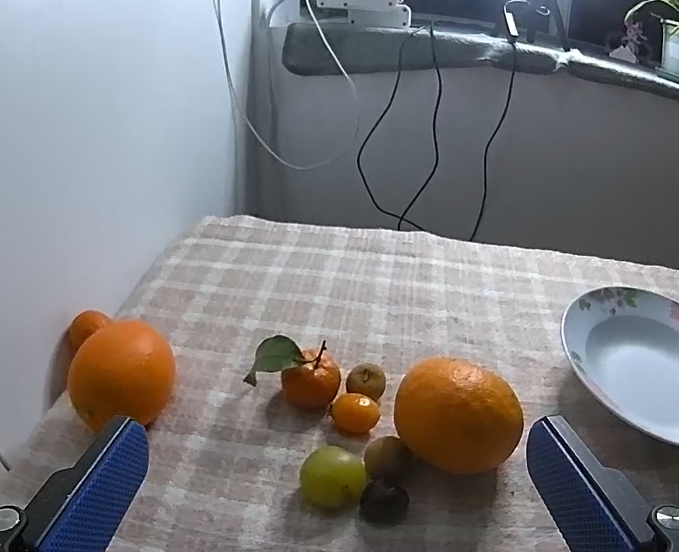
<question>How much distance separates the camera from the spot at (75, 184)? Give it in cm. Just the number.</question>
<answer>31.0</answer>
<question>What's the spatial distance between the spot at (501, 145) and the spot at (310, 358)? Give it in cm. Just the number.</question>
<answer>54.3</answer>
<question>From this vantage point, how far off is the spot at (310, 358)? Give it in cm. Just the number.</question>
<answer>28.8</answer>
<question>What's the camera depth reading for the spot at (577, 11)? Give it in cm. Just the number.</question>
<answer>113.9</answer>
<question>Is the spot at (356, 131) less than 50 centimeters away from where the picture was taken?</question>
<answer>No.</answer>
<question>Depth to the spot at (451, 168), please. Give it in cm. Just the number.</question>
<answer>70.9</answer>
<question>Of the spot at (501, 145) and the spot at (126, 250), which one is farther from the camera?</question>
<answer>spot at (501, 145)</answer>
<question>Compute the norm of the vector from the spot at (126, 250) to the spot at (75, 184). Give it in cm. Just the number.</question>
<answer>10.0</answer>
